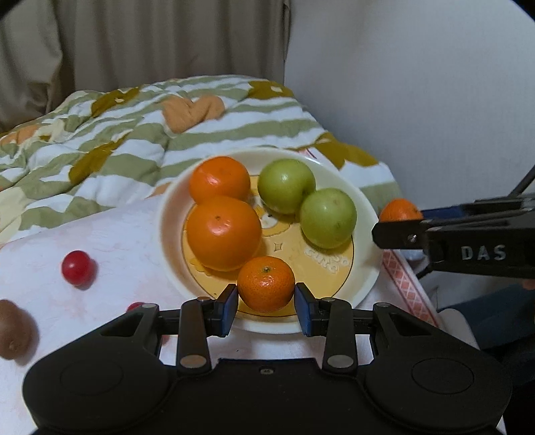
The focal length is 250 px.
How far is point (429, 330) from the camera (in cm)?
7.3
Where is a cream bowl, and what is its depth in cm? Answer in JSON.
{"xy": [364, 214], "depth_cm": 23.1}
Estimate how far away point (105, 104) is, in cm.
75.5
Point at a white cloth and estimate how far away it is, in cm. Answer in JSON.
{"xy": [127, 241], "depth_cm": 21.6}
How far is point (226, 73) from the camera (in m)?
1.15
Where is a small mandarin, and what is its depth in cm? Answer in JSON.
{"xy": [266, 288], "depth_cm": 14.0}
